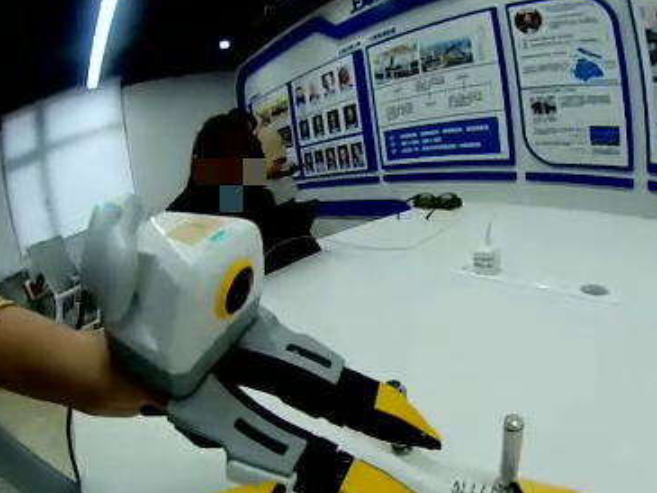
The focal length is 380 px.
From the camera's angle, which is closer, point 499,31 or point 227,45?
point 499,31

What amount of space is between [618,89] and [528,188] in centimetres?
88.4

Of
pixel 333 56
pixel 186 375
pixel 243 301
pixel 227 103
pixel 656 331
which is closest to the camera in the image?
pixel 186 375

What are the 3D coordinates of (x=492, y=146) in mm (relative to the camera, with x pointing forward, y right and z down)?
(2257, 1033, -688)

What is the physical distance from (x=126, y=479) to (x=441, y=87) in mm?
2714

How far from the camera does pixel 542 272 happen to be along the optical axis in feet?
1.66

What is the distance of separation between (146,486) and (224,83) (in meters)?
5.25

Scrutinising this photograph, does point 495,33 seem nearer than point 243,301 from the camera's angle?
No

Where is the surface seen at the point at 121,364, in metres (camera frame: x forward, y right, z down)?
(0.160, -0.104, 0.052)

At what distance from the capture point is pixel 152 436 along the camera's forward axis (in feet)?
1.00

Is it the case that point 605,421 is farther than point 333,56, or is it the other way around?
point 333,56

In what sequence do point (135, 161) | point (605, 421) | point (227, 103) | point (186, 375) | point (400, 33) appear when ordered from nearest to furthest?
point (186, 375) → point (605, 421) → point (400, 33) → point (135, 161) → point (227, 103)

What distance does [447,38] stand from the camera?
2254 mm

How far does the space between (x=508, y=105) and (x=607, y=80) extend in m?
0.67

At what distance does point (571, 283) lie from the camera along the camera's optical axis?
0.45 m

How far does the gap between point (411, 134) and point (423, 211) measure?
1827 millimetres

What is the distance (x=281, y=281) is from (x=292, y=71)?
3568mm

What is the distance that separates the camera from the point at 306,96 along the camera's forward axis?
3.62 meters

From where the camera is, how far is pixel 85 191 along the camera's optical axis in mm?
3855

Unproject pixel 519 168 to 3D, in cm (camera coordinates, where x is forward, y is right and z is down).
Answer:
(214.5, 117.2, -53.5)

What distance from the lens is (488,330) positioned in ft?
1.24

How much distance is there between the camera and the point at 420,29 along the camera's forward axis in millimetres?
2396

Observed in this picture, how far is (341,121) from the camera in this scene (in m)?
3.35
